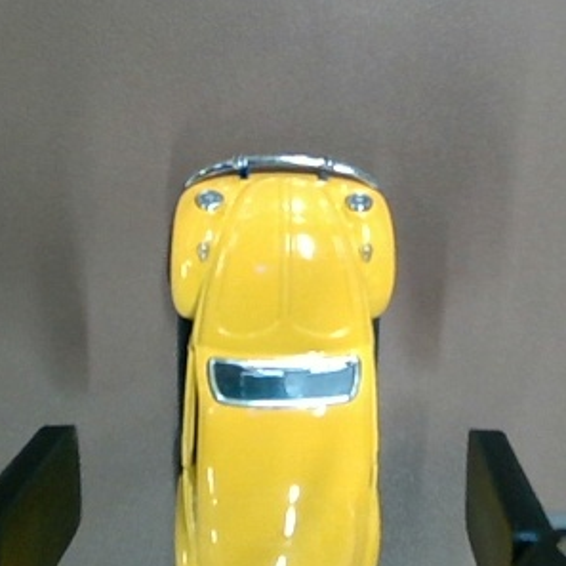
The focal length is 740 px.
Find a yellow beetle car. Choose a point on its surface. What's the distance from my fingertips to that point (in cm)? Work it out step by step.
Where the fingertips would meet: at (280, 452), depth ≈ 16.4 cm
Yellow beetle car: at (283, 242), depth ≈ 14.4 cm
Ahead = object depth − fingertip depth = 14.4 − 16.4 = -2.0 cm
Right of the fingertips ≈ 0.2 cm
Down from the fingertips ≈ -4.8 cm
Total distance = √(ahead² + right² + down²) = √((-2.0)² + 0.2² + (-4.8)²) = 5.2 cm
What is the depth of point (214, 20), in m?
0.162
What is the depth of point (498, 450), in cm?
14.0
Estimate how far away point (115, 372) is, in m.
0.171
